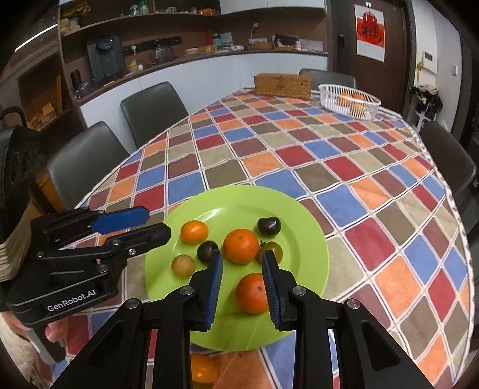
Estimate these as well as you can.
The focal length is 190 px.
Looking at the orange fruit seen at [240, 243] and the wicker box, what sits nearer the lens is the orange fruit.
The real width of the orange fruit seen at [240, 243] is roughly 1.6 inches.
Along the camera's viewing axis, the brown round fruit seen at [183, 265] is 7.4 inches out.
